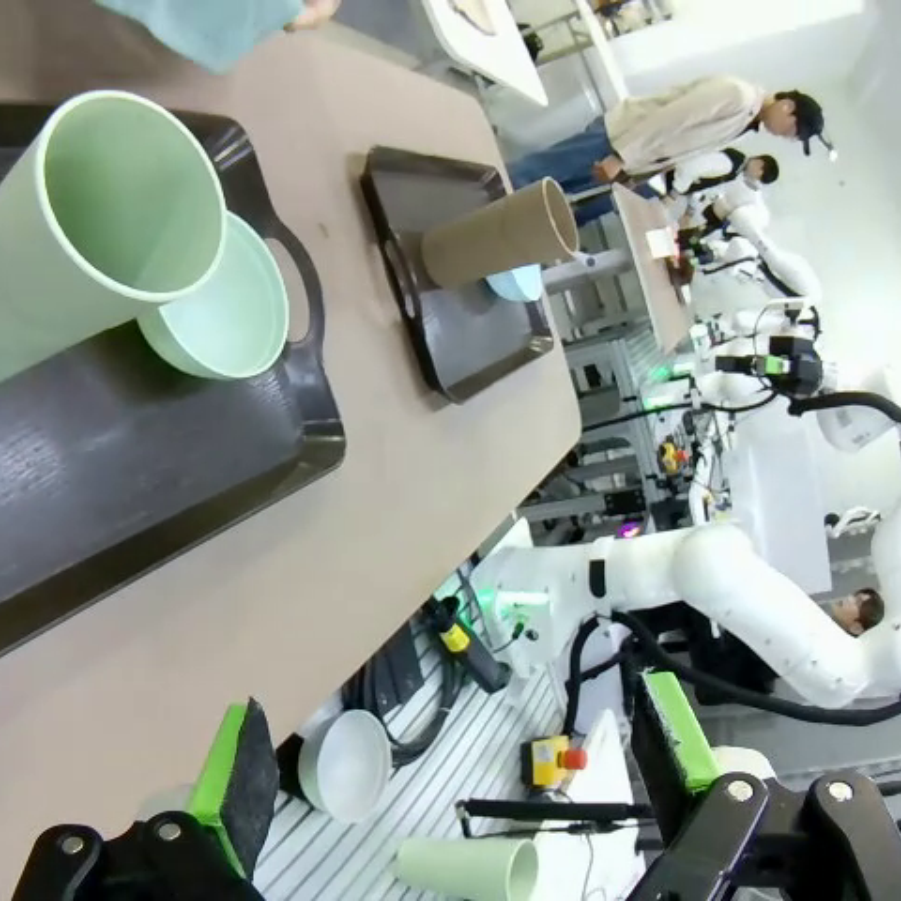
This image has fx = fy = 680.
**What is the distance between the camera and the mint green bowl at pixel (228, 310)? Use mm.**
435 millimeters

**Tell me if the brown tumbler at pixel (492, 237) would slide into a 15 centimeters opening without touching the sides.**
yes

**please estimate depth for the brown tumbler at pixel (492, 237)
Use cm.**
67.8 centimeters

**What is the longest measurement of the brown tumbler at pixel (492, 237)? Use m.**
0.174 meters

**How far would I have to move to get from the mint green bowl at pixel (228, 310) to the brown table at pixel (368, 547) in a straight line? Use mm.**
241 millimeters

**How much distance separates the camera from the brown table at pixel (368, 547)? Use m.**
0.578 meters

